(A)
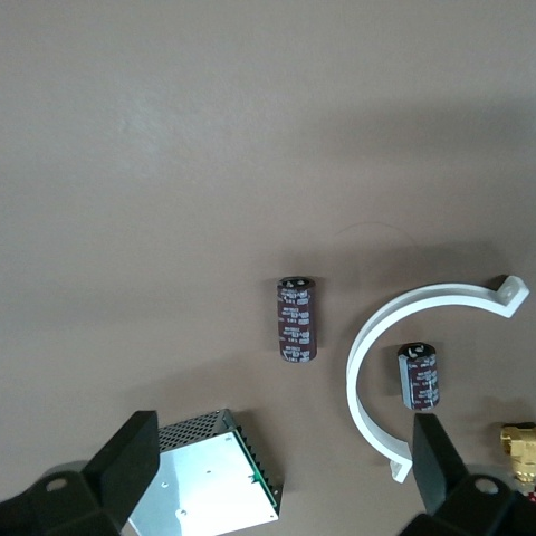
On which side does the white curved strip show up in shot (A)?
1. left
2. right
2.
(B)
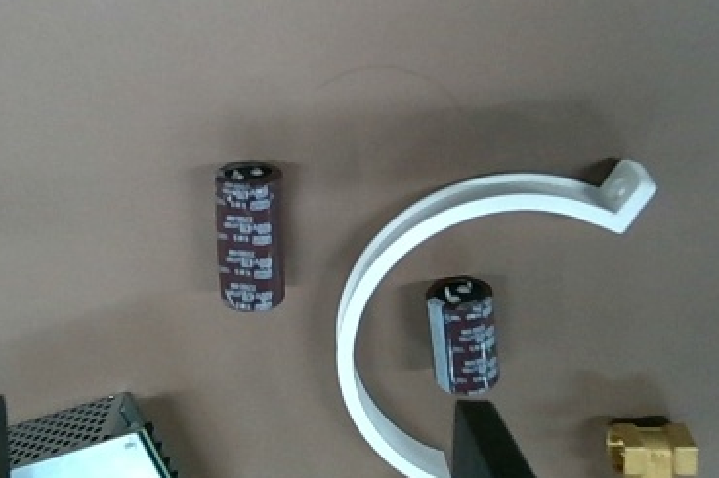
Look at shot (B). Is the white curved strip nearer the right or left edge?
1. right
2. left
1.
